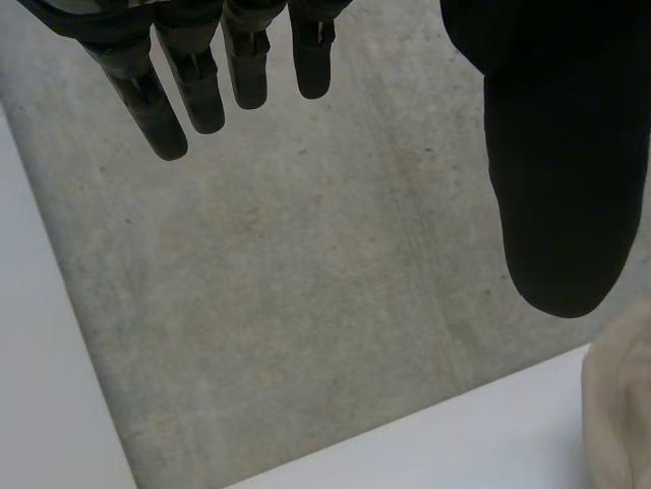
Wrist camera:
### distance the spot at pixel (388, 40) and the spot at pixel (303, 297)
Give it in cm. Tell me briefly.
It comes to 47.0 centimeters.

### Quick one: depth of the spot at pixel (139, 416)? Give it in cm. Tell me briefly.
64.7 centimeters, roughly.

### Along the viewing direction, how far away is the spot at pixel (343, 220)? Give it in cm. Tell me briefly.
About 68.2 centimeters.

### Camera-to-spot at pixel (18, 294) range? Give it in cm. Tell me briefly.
I'd estimate 58.7 centimeters.

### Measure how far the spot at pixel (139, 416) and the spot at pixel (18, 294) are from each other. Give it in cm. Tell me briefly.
Straight line: 26.2 centimeters.

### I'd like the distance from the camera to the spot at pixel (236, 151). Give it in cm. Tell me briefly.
About 66.6 centimeters from the camera.

